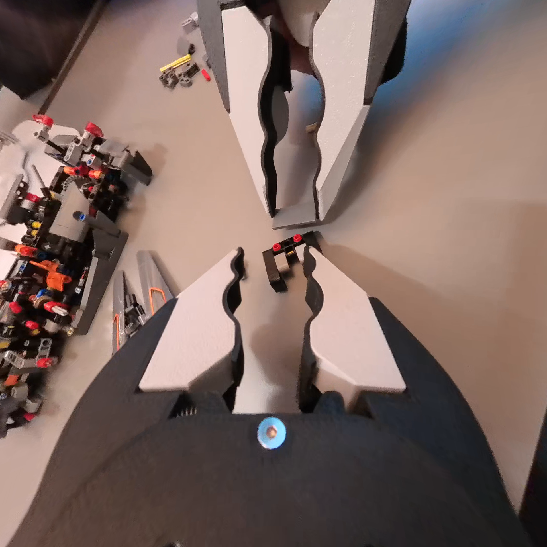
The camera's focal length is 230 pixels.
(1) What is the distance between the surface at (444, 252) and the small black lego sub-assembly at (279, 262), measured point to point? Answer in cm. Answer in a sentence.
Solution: Measured point to point, the surface at (444, 252) and the small black lego sub-assembly at (279, 262) are 10.2 centimeters apart.
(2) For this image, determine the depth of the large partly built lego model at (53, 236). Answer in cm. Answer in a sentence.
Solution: The scene depth at the large partly built lego model at (53, 236) is 20.2 centimeters.
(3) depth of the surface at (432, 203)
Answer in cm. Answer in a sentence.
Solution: The range from the camera to the surface at (432, 203) is 14.9 centimeters.
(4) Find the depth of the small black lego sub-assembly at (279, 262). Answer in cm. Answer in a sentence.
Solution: The range from the camera to the small black lego sub-assembly at (279, 262) is 15.8 centimeters.
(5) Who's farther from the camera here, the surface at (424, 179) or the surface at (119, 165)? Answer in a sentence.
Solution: Of the two, the surface at (424, 179) and the surface at (119, 165), the farther is the surface at (119, 165).
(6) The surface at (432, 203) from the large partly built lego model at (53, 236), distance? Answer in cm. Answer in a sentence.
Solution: Taking depth into account, the surface at (432, 203) and the large partly built lego model at (53, 236) are 30.3 centimeters apart.
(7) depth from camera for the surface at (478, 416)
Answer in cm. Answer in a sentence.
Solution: The surface at (478, 416) appears at a camera distance of 11.9 centimeters.
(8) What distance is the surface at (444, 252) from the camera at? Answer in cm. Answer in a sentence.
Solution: The estimated depth of the surface at (444, 252) from the camera is 14.1 centimeters.
